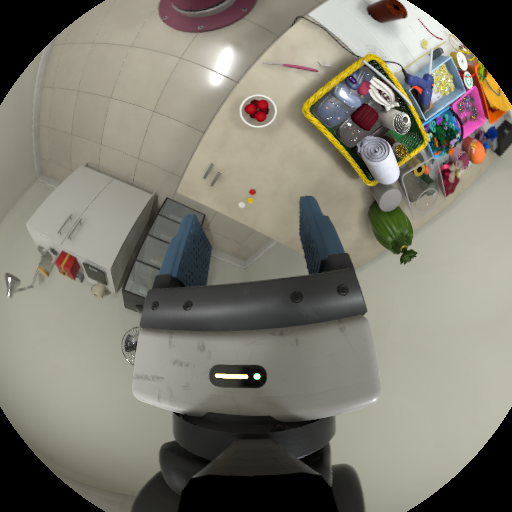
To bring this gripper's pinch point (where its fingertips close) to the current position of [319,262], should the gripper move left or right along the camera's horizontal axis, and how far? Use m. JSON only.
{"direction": "right", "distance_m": 0.034}

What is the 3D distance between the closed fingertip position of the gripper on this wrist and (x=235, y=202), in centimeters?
44.7

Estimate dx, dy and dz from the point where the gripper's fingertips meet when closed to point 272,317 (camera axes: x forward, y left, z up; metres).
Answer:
(-0.070, -0.010, -0.045)

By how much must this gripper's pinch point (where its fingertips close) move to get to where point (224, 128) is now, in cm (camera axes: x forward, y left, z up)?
(23.0, 7.4, 29.1)

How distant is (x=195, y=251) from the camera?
114mm

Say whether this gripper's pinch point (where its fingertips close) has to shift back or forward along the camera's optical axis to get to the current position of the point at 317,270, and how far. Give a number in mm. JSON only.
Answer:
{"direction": "back", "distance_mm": 41}

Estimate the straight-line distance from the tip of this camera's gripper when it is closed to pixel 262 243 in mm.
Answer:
1700

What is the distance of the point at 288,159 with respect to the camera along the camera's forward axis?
0.429m

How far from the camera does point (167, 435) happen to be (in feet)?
2.281

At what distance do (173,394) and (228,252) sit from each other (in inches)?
75.54

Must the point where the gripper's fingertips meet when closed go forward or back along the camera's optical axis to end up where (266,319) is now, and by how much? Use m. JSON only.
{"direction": "back", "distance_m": 0.070}

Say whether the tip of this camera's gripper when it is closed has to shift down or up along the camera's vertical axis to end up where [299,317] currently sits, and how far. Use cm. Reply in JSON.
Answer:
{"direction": "down", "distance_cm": 4.4}

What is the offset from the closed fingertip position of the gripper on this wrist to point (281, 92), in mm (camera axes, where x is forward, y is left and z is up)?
(155, -62, 348)

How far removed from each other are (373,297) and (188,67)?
163.1cm

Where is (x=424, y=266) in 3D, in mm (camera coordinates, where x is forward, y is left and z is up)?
(546, -751, -47)

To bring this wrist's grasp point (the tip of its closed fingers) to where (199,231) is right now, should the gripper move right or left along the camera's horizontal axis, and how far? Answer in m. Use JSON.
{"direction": "left", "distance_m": 0.036}

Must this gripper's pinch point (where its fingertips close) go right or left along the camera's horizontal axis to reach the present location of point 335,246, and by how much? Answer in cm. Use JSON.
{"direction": "right", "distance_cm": 4.2}

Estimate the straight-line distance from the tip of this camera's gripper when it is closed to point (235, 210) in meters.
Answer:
0.466

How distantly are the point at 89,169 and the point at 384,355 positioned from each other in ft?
7.542

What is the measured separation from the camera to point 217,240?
5.861ft
